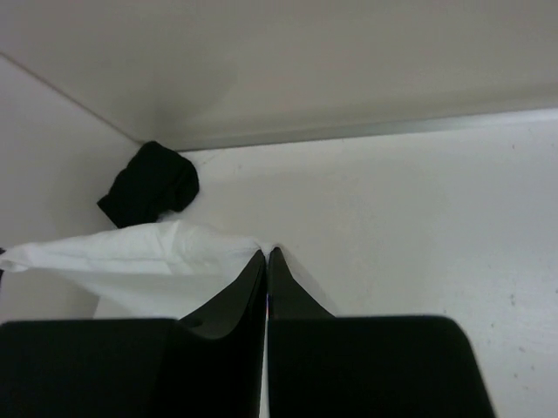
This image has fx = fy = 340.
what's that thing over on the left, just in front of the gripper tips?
it looks like a piece of white cloth, stretched out toward the left edge.

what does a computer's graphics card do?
it handles the work of drawing images and video for the screen.

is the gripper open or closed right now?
it looks closed, with the tips together.

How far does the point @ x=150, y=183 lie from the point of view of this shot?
~73.9cm

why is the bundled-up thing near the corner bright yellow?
it's not yellow, it's black or very dark.

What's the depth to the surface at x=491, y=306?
~41.6cm

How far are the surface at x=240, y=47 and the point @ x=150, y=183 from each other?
~38.1cm

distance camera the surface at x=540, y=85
~44.0cm

